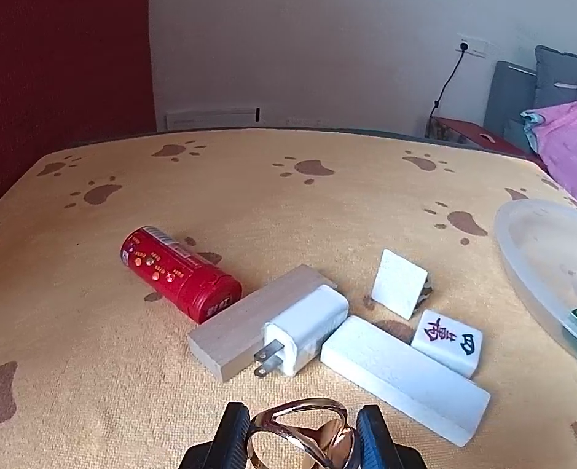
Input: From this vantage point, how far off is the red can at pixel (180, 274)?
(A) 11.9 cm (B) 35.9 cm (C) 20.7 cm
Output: (C)
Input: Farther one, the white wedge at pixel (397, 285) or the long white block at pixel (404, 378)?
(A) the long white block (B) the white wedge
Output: (B)
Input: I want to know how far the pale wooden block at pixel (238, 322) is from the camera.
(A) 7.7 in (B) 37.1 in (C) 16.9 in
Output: (A)
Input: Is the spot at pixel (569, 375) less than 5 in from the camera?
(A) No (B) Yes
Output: (A)
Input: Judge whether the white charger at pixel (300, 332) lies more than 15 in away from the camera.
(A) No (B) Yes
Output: (A)
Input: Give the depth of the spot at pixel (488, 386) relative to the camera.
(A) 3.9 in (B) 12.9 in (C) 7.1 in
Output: (C)
